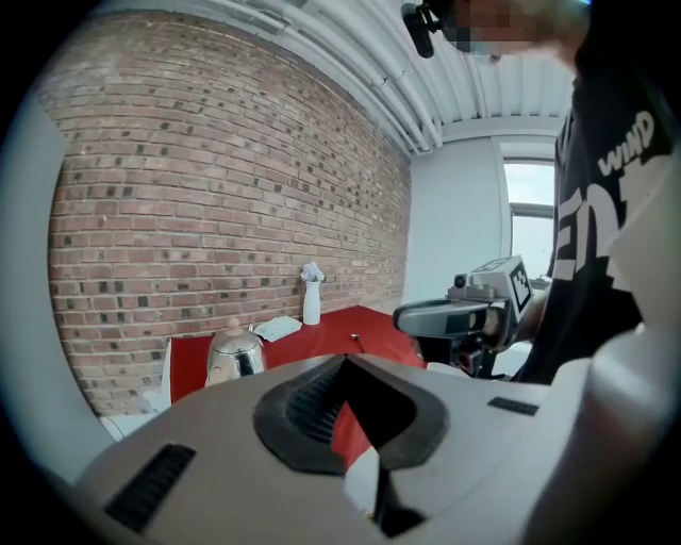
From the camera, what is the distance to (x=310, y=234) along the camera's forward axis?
0.91 meters

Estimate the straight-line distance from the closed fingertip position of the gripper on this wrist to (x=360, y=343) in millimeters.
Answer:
641

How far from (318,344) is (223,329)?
1.464 ft

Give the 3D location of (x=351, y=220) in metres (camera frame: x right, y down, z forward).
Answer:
(0.070, -0.390, 1.150)

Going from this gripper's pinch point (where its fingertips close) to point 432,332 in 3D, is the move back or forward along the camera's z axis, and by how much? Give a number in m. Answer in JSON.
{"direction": "forward", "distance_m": 0.033}

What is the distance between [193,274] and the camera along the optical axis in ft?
1.69

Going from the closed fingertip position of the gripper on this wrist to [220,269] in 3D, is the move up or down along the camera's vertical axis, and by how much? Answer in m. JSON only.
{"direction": "up", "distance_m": 0.070}

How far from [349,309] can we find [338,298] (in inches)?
4.69

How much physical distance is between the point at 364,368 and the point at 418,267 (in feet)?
6.68

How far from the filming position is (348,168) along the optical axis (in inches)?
41.69

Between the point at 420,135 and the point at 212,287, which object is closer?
the point at 212,287

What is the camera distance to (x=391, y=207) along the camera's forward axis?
1.55 metres

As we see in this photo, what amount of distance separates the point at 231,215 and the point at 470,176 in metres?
2.25

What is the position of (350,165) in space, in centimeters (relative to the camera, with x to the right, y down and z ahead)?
(6.3, -80.9, 106.7)

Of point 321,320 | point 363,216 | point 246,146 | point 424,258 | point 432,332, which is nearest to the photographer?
point 432,332

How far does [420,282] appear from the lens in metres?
1.87

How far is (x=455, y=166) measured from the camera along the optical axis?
4.769 ft

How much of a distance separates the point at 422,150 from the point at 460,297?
227.1cm

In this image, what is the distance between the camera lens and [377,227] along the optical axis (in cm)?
140.4

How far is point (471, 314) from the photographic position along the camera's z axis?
13.7 centimetres

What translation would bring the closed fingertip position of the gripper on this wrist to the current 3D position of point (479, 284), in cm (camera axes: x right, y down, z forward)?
(16.8, -3.9, 5.9)

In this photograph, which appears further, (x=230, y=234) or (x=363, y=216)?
(x=363, y=216)

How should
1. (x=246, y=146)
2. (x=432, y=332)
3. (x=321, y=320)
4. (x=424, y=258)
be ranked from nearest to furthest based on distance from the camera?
(x=432, y=332) → (x=246, y=146) → (x=321, y=320) → (x=424, y=258)

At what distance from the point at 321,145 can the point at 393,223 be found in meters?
1.04

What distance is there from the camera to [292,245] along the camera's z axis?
2.744 ft

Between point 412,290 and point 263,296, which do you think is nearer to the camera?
point 263,296

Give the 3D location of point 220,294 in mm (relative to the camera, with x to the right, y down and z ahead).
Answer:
(-532, 91, 605)
